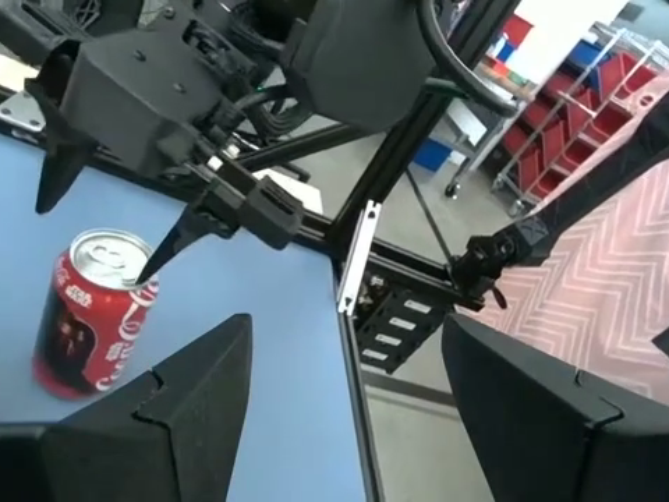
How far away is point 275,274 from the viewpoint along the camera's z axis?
0.564 meters

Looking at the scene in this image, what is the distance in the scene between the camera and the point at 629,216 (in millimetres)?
2084

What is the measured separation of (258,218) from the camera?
0.837ft

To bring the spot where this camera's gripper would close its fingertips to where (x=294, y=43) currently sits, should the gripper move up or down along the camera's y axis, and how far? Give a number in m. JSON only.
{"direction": "up", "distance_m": 0.115}

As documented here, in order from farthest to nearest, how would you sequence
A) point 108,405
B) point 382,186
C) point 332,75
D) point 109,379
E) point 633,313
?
point 633,313
point 382,186
point 109,379
point 332,75
point 108,405

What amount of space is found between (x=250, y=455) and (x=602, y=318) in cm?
206.0

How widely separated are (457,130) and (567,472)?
4.509 meters

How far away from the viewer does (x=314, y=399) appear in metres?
0.441

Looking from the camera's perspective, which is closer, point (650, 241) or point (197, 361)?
point (197, 361)

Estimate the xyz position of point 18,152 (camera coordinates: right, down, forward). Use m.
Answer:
(-0.357, -0.111, 0.486)

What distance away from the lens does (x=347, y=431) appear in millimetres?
431

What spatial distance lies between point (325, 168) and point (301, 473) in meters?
2.652

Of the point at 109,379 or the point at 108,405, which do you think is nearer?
the point at 108,405

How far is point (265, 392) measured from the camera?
417 millimetres

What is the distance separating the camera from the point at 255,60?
238 mm

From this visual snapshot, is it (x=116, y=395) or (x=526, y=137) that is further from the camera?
(x=526, y=137)

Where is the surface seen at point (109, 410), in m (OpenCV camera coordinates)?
(-0.031, 0.022, 0.060)

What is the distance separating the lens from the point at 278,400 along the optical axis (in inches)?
16.45

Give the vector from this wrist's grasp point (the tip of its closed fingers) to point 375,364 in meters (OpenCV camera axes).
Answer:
(0.069, 0.183, 0.702)

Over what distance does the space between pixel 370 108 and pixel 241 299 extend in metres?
0.332

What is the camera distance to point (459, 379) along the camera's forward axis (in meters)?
0.098

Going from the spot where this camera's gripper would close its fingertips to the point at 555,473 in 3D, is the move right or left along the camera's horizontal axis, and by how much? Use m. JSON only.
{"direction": "right", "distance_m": 0.029}

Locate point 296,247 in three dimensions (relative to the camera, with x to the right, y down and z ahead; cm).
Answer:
(-5.5, -0.5, 63.8)

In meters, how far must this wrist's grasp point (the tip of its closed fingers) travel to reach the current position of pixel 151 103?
0.137

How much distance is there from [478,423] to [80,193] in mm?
522

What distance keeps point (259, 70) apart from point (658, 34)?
19.570ft

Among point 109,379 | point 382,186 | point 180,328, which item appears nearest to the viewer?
point 109,379
